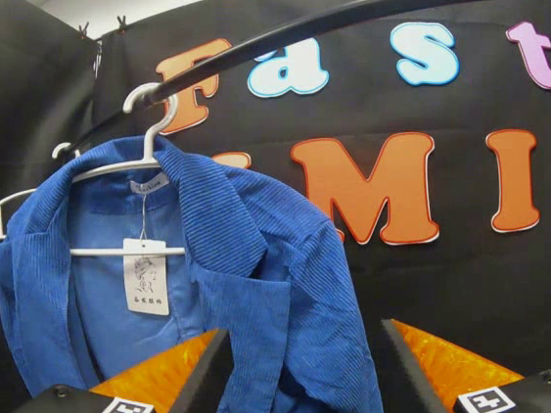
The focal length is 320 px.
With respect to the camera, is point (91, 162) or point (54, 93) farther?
point (54, 93)

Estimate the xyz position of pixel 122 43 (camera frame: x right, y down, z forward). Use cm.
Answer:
(-66.7, -77.4, 105.9)

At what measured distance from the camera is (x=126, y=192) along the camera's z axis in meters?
0.325

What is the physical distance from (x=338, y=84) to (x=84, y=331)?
2.848ft

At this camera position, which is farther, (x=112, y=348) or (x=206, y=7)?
(x=206, y=7)

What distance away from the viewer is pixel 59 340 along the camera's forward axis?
0.240 metres

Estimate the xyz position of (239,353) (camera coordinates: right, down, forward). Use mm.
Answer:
(-37, 161, 273)

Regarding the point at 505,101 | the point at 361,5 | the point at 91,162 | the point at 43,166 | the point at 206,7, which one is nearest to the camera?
the point at 361,5

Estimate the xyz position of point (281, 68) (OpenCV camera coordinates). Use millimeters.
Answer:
(13, -471, 864)

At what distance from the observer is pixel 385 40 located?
2.575ft

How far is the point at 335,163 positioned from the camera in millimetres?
822

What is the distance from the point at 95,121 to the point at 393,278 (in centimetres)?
123.0

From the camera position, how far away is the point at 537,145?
2.244 ft

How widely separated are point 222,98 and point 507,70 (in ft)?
2.991

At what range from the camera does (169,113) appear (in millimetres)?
311

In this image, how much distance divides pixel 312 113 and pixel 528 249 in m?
0.794

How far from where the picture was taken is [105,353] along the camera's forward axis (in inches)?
11.74

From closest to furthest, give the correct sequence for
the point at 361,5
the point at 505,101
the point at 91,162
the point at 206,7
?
1. the point at 361,5
2. the point at 91,162
3. the point at 505,101
4. the point at 206,7

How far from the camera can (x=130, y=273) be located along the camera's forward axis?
0.315m

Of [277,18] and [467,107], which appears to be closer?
[467,107]

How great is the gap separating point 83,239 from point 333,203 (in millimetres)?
642

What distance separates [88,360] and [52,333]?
6.3 centimetres

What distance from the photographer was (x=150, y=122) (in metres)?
0.980
